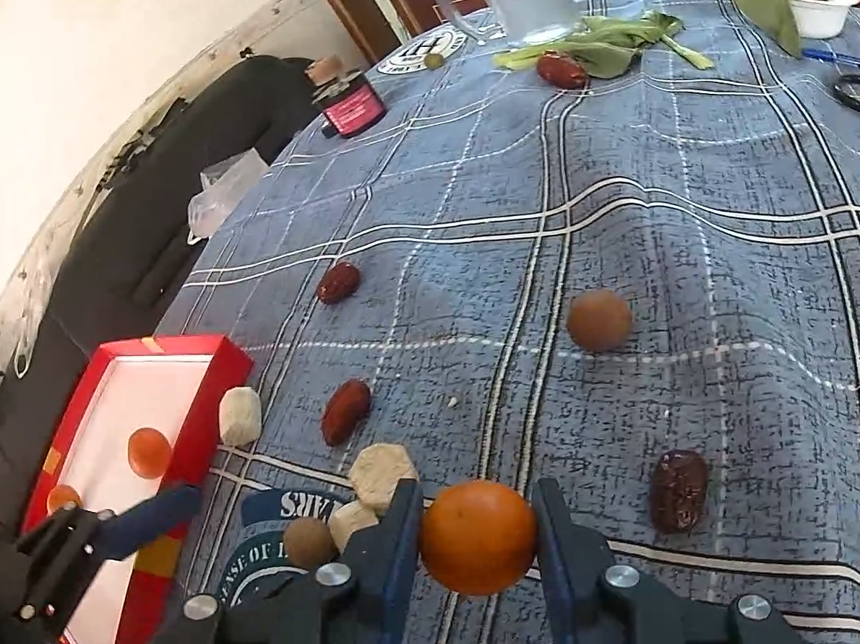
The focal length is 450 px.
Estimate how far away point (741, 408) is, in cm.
12.5
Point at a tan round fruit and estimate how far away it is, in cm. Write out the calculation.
Position in the image: (597, 318)
Edge pixels: (599, 289), (599, 351)
Apparent size = 351 − 289 = 62 px
True size ≈ 2.3 cm
Depth = focal length × true size ÷ apparent size = 450 × 2.3 ÷ 62 = 16.7 cm
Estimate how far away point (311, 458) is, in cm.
20.2
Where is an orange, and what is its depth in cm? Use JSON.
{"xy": [477, 536], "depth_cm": 10.2}
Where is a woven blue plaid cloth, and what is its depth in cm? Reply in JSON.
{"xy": [846, 324], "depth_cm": 12.7}
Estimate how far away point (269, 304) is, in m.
0.287
